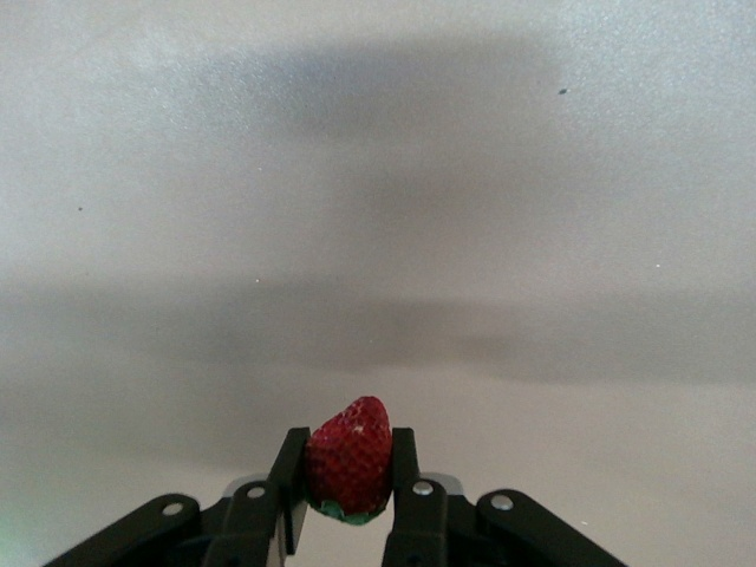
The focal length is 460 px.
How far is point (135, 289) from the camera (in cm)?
25.2
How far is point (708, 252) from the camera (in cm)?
17.1
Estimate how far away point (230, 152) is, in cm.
20.3
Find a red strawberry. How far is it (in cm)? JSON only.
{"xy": [347, 454], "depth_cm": 13.3}
